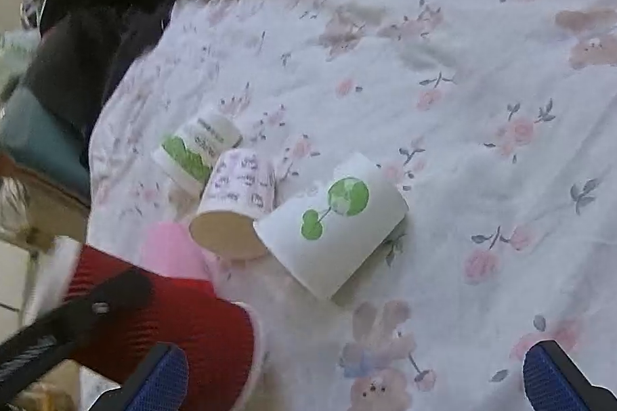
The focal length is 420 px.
I'm curious how wide the cartoon-print cup at pixel x=324, y=231 is. Roughly is fine. Spell it out.
fifty-four millimetres
Please tell me how long the cartoon-print cup at pixel x=324, y=231 is. Roughly is fine. Spell it out.
seventy-nine millimetres
Work out how far the cartoon-print cup at pixel x=324, y=231 is from the camera's viewpoint. Roughly is fine. Spell it out.
two hundred forty-one millimetres
